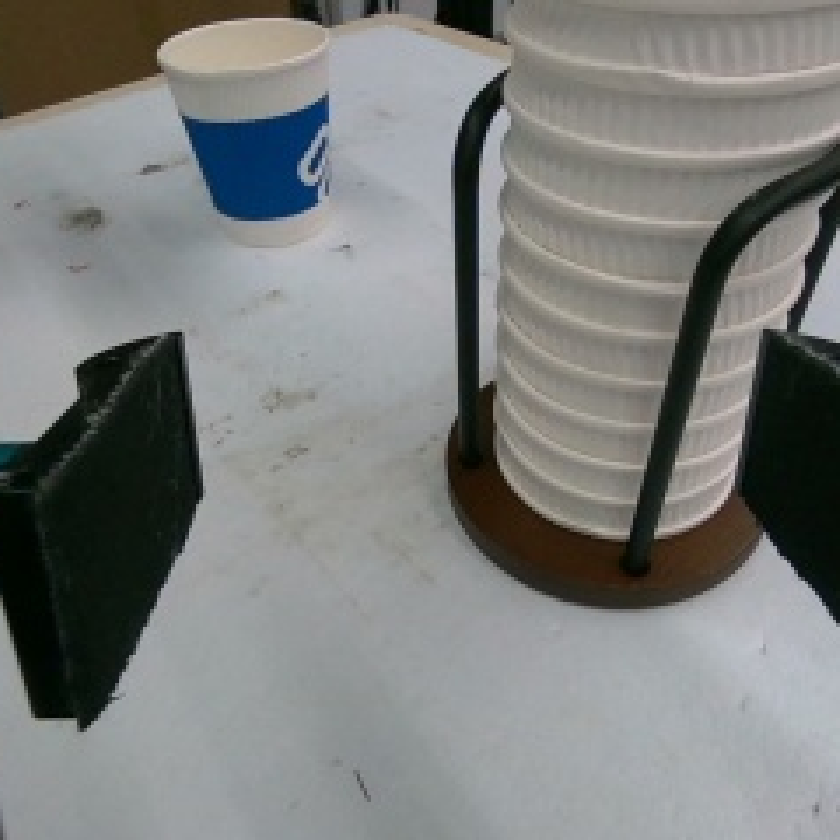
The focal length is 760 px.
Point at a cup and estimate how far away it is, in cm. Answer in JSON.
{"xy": [264, 204], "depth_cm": 37.2}
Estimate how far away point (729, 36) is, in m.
0.133
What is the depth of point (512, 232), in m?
0.189
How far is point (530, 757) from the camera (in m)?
0.194
